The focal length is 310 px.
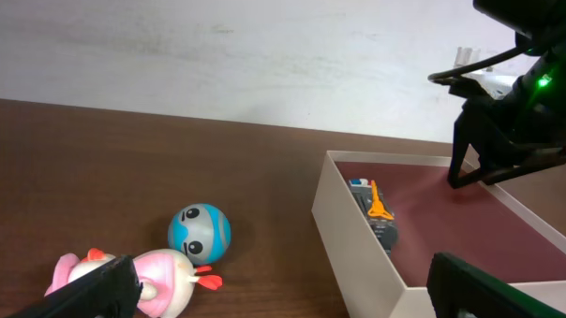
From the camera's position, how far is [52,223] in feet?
1.056

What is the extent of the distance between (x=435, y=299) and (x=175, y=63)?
568 mm

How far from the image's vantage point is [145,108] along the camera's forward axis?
593 millimetres

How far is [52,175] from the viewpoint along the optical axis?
38.9 centimetres

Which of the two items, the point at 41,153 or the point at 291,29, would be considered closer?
the point at 41,153

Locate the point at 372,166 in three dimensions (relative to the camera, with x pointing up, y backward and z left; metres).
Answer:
(-0.010, -0.381, -0.112)

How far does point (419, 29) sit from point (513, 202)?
0.377 m

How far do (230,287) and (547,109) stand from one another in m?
0.312

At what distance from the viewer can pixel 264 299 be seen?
27.9 cm

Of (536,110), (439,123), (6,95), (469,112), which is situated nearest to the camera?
(536,110)

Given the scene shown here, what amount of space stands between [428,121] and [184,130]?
0.514 metres

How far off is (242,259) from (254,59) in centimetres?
38.2

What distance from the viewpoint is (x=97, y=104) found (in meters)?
0.580

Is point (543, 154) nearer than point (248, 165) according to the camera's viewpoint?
Yes

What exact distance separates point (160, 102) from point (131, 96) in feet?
0.174

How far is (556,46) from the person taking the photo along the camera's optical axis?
232mm

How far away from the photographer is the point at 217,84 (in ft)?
1.917

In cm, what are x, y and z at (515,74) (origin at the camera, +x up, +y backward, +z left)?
(18.0, -63.3, -49.3)

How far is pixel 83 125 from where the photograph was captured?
1.693 ft

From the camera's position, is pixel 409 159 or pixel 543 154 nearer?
pixel 543 154

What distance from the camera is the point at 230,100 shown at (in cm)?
60.1

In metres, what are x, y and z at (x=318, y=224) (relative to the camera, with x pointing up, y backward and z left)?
(-0.082, -0.378, -0.044)

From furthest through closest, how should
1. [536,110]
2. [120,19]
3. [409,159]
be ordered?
1. [120,19]
2. [409,159]
3. [536,110]
